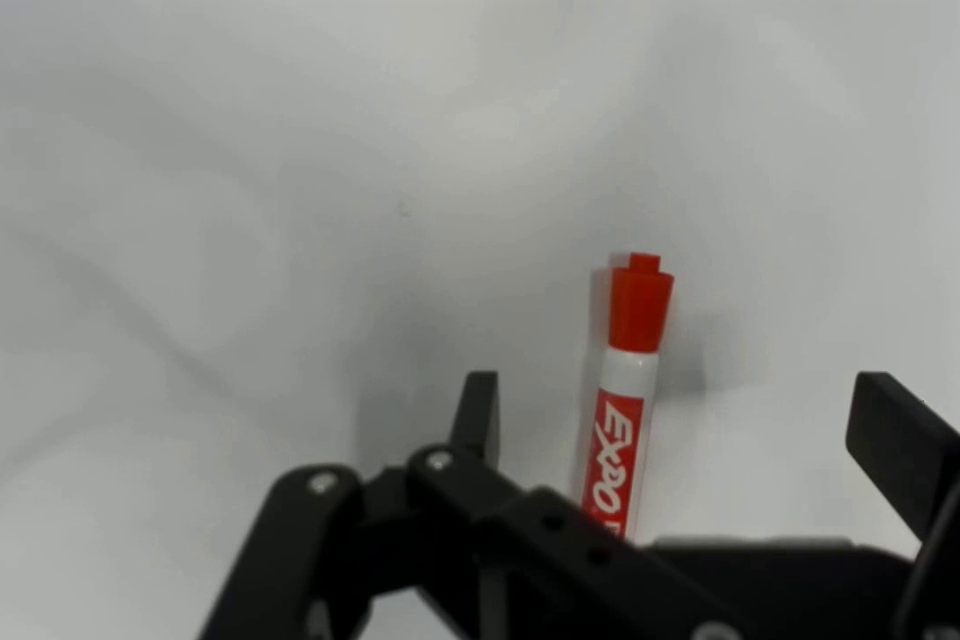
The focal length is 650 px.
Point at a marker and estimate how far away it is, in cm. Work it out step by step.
Location: (641, 285)
Edge pixels: (598, 389), (653, 398)
Span in the image = √((653 - 598)² + (398 - 389)²) = 56 px
Physical span ≈ 1.7 cm
Distance = focal length × physical span / span in the image = 650 × 1.7 / 56 = 19.7 cm
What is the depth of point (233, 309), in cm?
18.8
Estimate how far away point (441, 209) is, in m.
0.190
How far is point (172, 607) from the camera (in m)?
0.203
